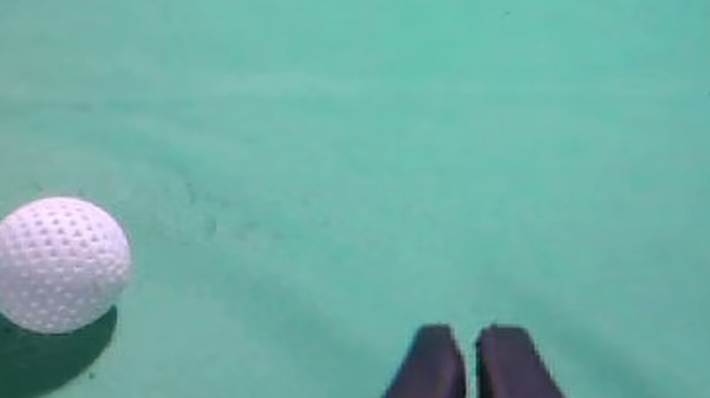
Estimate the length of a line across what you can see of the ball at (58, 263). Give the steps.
True size ≈ 3.8 cm
Endpoints: (58, 198), (58, 332)
Size in the image = 332 - 198 = 134 px
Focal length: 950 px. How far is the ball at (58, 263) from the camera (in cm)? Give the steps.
Depth = focal length * true size / size in the image = 950 * 3.8 / 134 = 26.9 cm
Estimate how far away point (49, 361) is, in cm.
27.7
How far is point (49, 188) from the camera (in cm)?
33.4
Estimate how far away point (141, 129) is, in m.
0.361
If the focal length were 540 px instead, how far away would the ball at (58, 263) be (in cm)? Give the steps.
Depth = focal length * true size / size in the image = 540 * 3.8 / 134 = 15.3 cm
